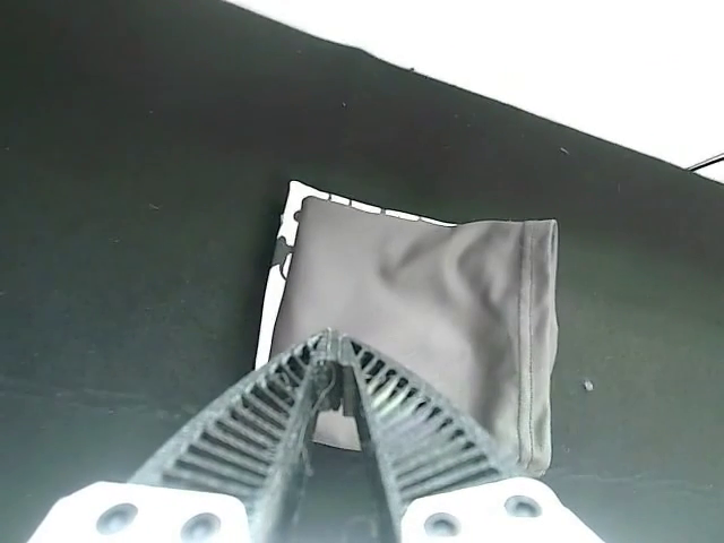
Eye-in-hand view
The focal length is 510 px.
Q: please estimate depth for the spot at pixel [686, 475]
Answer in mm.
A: 407 mm from the camera.
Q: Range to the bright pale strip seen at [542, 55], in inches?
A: I'd say 16.0 in.
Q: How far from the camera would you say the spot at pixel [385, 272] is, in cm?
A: 33.9 cm from the camera.
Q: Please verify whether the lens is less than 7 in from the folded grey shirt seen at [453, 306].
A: No.
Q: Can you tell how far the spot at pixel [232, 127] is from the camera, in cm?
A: I'd say 38.4 cm.
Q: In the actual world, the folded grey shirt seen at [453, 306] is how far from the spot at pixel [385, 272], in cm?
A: Looks like 5.1 cm.
